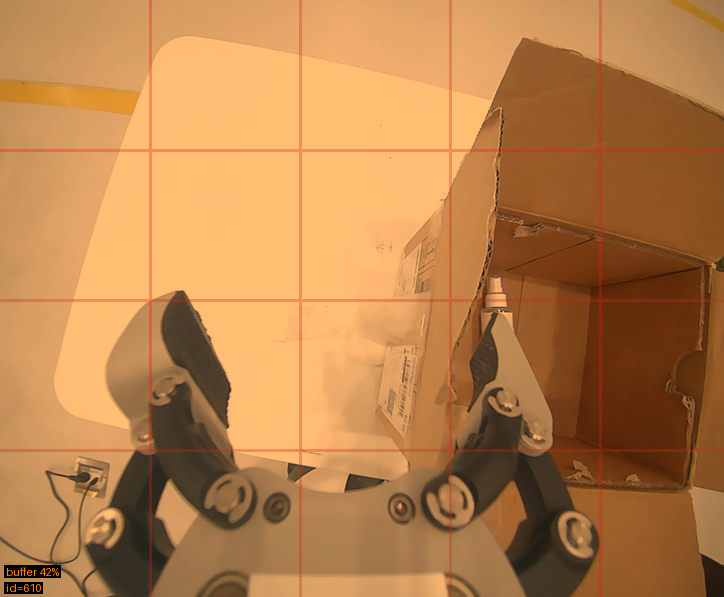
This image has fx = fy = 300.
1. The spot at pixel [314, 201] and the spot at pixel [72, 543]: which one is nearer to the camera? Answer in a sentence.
Of the spot at pixel [72, 543] and the spot at pixel [314, 201], the one nearer the lens is the spot at pixel [314, 201].
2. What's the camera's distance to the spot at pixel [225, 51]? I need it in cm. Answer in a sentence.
The picture puts the spot at pixel [225, 51] at a depth of 42.6 centimetres.
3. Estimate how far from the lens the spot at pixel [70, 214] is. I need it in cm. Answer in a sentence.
From the viewpoint of this photo, the spot at pixel [70, 214] is 92.1 centimetres away.
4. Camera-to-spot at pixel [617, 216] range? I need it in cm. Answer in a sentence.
The distance between the lens and the spot at pixel [617, 216] is 26.9 centimetres.
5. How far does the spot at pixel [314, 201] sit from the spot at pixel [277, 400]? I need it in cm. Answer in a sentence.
The 3D distance between the spot at pixel [277, 400] and the spot at pixel [314, 201] comes to 28.4 centimetres.
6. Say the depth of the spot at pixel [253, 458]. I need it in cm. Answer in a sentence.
From where the picture was taken, the spot at pixel [253, 458] is about 40.4 centimetres away.
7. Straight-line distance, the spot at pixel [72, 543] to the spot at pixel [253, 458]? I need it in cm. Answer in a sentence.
The segment joining the spot at pixel [72, 543] and the spot at pixel [253, 458] has a length of 105.8 centimetres.
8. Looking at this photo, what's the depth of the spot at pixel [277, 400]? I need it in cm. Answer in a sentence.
The spot at pixel [277, 400] is at a depth of 38.6 centimetres.
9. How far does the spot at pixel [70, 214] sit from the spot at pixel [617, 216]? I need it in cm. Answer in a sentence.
The Euclidean distance from the spot at pixel [617, 216] to the spot at pixel [70, 214] measures 143.9 centimetres.
